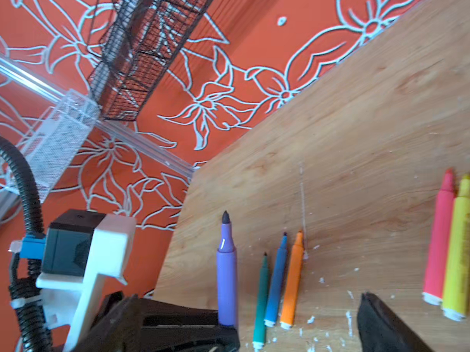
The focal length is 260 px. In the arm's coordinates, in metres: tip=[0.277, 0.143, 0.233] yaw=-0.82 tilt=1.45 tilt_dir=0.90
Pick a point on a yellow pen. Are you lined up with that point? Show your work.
Yellow pen: at (456, 293)
Going straight down, the gripper lands: below the picture
Offset right in the picture ~ 0.016 m
Offset up in the picture ~ 0.059 m
Picture right, in the arm's axes = (cos(yaw), sin(yaw)) = (cos(-0.82), sin(-0.82)) = (0.682, -0.731)
Picture up, in the arm's axes = (-sin(yaw), cos(yaw)) = (0.731, 0.682)
Move = offset right * picture right + offset up * picture up = 0.016 * (0.682, -0.731) + 0.059 * (0.731, 0.682) = (0.054, 0.029) m
Goal = tip + move = (0.277, 0.143) + (0.054, 0.029) = (0.331, 0.172) m
Distance to move = sqrt(0.054**2 + 0.029**2) = 0.061 m
Lined up (within 0.02 m)? 0.061 >= 0.02, so no
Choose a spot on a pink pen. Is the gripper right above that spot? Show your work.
Pink pen: at (446, 196)
Going straight down, the gripper lands: below the picture
Offset right in the picture ~ 0.053 m
Offset up in the picture ~ 0.133 m
Picture right, in the arm's axes = (cos(yaw), sin(yaw)) = (cos(-0.82), sin(-0.82)) = (0.682, -0.731)
Picture up, in the arm's axes = (-sin(yaw), cos(yaw)) = (0.731, 0.682)
Move = offset right * picture right + offset up * picture up = 0.053 * (0.682, -0.731) + 0.133 * (0.731, 0.682) = (0.133, 0.052) m
Goal = tip + move = (0.277, 0.143) + (0.133, 0.052) = (0.410, 0.195) m
Distance to move = sqrt(0.133**2 + 0.052**2) = 0.143 m
Lined up (within 0.02 m)? 0.143 >= 0.02, so no
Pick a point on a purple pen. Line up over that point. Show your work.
Purple pen: at (226, 250)
Going straight down, the gripper lands: below the picture
Offset right in the picture ~ -0.061 m
Offset up in the picture ~ 0.067 m
Picture right, in the arm's axes = (cos(yaw), sin(yaw)) = (cos(-0.82), sin(-0.82)) = (0.682, -0.731)
Picture up, in the arm's axes = (-sin(yaw), cos(yaw)) = (0.731, 0.682)
Move = offset right * picture right + offset up * picture up = -0.061 * (0.682, -0.731) + 0.067 * (0.731, 0.682) = (0.007, 0.090) m
Goal = tip + move = (0.277, 0.143) + (0.007, 0.090) = (0.284, 0.233) m
Distance to move = sqrt(0.007**2 + 0.090**2) = 0.090 m
Lined up already (within 0.02 m)? 0.090 >= 0.02, so no
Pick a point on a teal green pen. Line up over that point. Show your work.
Teal green pen: at (260, 331)
Going straight down, the gripper lands: below the picture
Offset right in the picture ~ -0.225 m
Offset up in the picture ~ 0.103 m
Picture right, in the arm's axes = (cos(yaw), sin(yaw)) = (cos(-0.82), sin(-0.82)) = (0.682, -0.731)
Picture up, in the arm's axes = (-sin(yaw), cos(yaw)) = (0.731, 0.682)
Move = offset right * picture right + offset up * picture up = -0.225 * (0.682, -0.731) + 0.103 * (0.731, 0.682) = (-0.078, 0.235) m
Goal = tip + move = (0.277, 0.143) + (-0.078, 0.235) = (0.199, 0.378) m
Distance to move = sqrt((-0.078)**2 + 0.235**2) = 0.248 m
Lined up already (within 0.02 m)? 0.248 >= 0.02, so no
